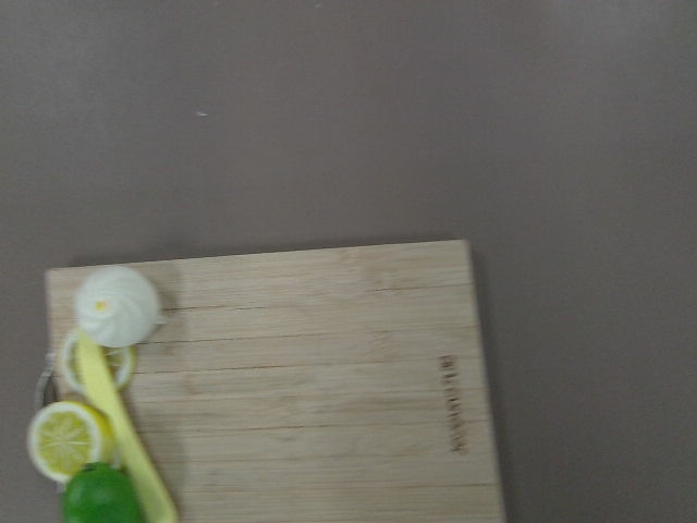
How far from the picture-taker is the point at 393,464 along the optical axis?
36.8 cm

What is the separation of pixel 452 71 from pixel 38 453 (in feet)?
1.414

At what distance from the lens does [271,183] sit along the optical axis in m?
0.409

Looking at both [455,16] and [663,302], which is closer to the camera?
[663,302]

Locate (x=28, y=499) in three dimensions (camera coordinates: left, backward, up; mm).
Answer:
(262, -411, -192)

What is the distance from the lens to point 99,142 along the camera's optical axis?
430 millimetres

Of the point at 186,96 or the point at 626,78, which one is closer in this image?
the point at 626,78

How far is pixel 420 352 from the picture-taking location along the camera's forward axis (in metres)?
0.372

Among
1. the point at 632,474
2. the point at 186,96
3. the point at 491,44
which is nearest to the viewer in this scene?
the point at 632,474

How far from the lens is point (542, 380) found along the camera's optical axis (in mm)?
369

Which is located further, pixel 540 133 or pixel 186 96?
pixel 186 96

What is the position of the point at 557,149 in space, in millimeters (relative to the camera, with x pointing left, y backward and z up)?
(-156, -380, 86)

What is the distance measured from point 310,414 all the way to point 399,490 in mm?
84

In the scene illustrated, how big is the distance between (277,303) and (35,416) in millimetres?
227

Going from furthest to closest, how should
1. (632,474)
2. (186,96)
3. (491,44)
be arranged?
1. (186,96)
2. (491,44)
3. (632,474)

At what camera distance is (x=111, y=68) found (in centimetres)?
43.5

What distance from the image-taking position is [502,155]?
38.6 cm

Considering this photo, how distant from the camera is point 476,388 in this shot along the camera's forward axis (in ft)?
1.204

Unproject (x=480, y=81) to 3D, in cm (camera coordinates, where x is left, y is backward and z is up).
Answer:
(-10.2, -39.3, 14.2)

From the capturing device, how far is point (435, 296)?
375mm

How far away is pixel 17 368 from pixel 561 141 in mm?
473

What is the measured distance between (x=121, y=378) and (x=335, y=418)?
0.552ft

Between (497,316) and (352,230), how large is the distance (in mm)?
128
